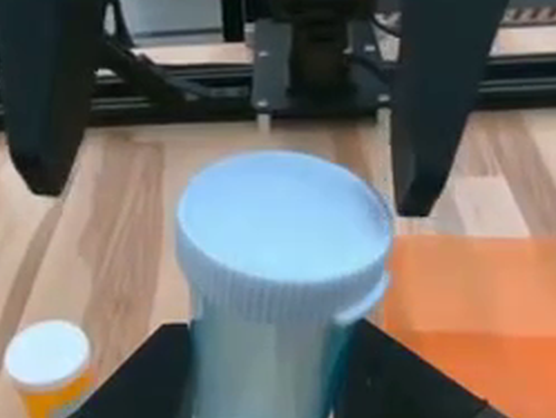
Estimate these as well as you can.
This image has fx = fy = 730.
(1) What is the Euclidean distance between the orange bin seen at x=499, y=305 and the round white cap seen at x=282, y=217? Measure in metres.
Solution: about 0.397 m
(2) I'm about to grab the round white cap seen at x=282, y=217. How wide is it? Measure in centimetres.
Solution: about 2.5 cm
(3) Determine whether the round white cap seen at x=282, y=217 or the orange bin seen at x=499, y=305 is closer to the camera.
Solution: the round white cap
